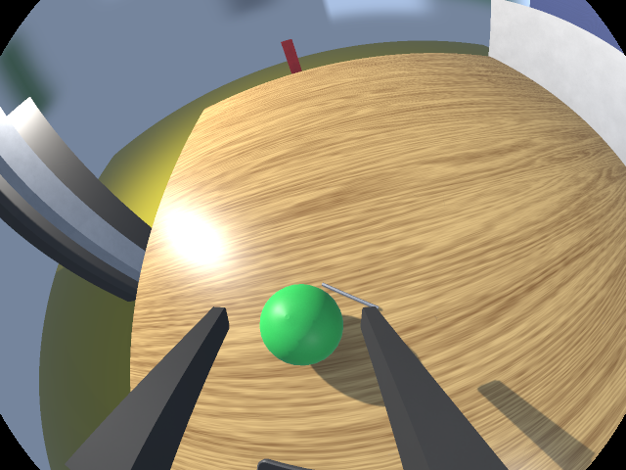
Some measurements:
- depth at the ball near [301, 324]: 139 millimeters
- depth difference (the spot at pixel [110, 238] farther than the spot at pixel [545, 300]): 664 millimeters
- the spot at pixel [305, 275] z distance from camera: 229 millimeters
- foreground pick, the spot at pixel [80, 205] vs the spot at pixel [252, 143]: the spot at pixel [252, 143]
- larger camera distance the spot at pixel [402, 74] or the spot at pixel [465, 345]: the spot at pixel [402, 74]
- real distance the spot at pixel [545, 300] to the spot at pixel [465, 345]: 115 millimeters
